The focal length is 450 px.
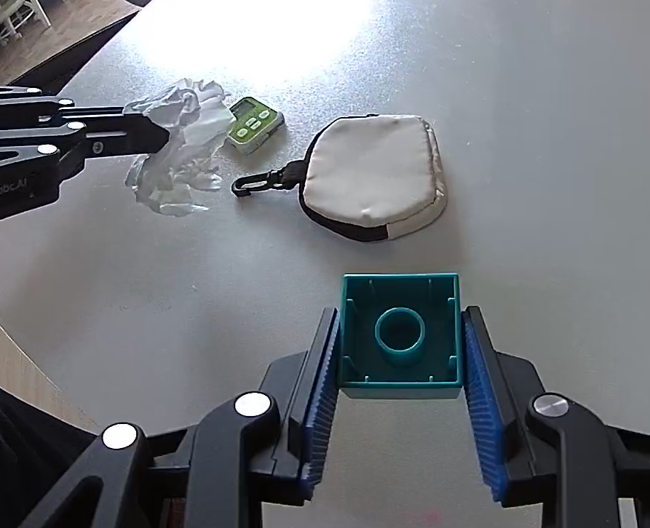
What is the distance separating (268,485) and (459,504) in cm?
12.7

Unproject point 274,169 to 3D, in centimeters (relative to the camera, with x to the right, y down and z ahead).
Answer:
(-3.3, -5.9, 27.7)

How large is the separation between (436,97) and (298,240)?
0.133 meters

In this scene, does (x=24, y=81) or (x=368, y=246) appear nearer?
(x=368, y=246)

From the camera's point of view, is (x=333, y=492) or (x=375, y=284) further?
(x=333, y=492)

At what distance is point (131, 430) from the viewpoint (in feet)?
0.253

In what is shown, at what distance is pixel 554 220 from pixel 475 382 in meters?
0.155

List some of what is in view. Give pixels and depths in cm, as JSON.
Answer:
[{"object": "cream zip pouch", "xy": [373, 177], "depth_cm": 23.3}, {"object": "teal toy block", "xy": [402, 337], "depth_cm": 11.9}, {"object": "green timer", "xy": [251, 123], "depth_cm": 29.1}, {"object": "grey table", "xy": [581, 119], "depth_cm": 23.8}]

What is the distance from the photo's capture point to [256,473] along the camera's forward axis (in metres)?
0.073

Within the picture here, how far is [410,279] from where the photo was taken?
117mm

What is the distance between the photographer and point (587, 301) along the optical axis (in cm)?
18.8

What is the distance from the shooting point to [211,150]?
0.201m

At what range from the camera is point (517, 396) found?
0.275 feet

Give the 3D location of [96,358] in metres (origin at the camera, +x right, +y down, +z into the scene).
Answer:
(-0.139, 0.059, 0.243)

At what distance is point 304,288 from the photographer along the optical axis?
231mm

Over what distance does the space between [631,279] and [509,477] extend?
0.172 m

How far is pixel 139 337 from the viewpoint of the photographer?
24.2 cm

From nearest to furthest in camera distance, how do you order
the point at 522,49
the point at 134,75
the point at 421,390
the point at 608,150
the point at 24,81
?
the point at 421,390 < the point at 608,150 < the point at 522,49 < the point at 134,75 < the point at 24,81
